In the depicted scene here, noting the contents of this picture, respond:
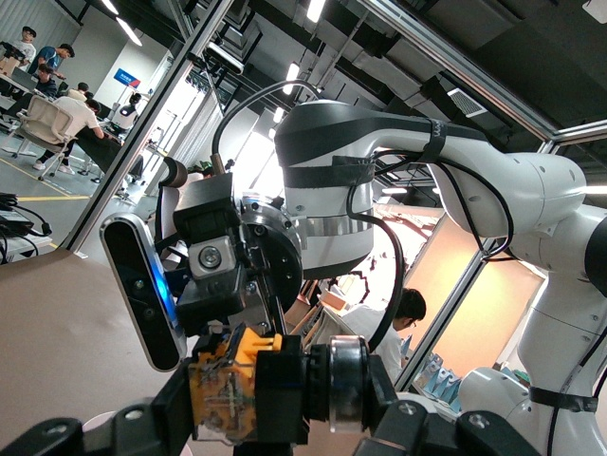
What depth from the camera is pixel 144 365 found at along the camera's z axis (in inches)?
32.03

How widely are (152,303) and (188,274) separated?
0.036m

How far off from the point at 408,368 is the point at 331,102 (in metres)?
1.248

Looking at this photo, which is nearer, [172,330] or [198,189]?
[172,330]

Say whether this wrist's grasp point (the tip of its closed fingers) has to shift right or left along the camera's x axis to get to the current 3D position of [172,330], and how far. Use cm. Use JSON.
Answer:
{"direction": "left", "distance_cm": 5.7}

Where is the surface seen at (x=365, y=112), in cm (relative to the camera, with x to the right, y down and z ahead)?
(6.3, -12.6, 38.9)

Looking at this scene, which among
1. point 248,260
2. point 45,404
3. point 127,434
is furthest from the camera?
point 45,404

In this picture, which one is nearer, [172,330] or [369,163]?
[172,330]

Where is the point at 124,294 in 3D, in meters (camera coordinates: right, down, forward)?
(-0.090, 0.031, 0.181)

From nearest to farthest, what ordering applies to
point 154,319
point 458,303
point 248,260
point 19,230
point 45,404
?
point 154,319 < point 248,260 < point 45,404 < point 19,230 < point 458,303

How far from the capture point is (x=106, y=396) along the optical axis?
0.659 meters

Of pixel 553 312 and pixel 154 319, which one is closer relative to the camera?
pixel 154 319

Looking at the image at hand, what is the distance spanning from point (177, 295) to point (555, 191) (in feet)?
1.517

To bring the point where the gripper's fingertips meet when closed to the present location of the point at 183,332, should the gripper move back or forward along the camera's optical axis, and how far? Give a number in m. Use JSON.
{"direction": "forward", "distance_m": 0.022}

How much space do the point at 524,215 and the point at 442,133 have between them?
0.499ft

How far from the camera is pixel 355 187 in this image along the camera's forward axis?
0.389m

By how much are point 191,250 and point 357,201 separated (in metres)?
0.235

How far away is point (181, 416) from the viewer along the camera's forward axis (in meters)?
0.130

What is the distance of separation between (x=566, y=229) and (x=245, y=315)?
47.6 centimetres

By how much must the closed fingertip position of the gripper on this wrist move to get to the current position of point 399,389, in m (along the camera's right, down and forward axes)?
(0.365, 0.537, 1.225)

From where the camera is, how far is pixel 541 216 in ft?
1.522

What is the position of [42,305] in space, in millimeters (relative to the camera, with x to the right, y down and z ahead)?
(-582, 161, 803)

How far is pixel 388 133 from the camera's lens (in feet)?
1.312

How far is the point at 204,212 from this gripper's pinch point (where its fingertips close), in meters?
0.090

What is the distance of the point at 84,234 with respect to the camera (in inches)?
44.76

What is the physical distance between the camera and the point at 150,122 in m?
1.128

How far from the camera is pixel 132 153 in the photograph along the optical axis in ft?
3.746
